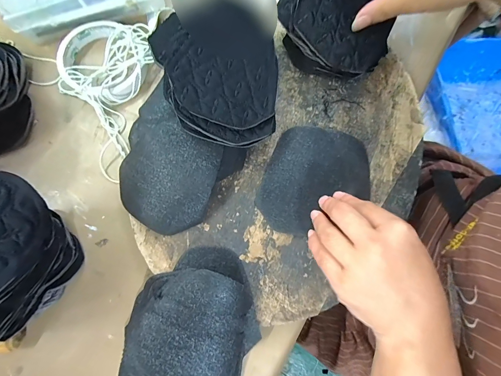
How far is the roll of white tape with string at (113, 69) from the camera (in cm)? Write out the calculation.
Endpoints: (55, 61), (154, 61)
Physical span ~ 10.6 cm
Span in pixels = 154 - 55 = 99 px
Focal length ~ 270 px
Depth = focal length * physical span / span in pixels = 270 * 10.6 / 99 = 28.9 cm
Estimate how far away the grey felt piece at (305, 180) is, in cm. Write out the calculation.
Endpoints: (256, 192), (370, 192)
Physical span ~ 11.6 cm
Span in pixels = 370 - 256 = 114 px
Depth = focal length * physical span / span in pixels = 270 * 11.6 / 114 = 27.5 cm
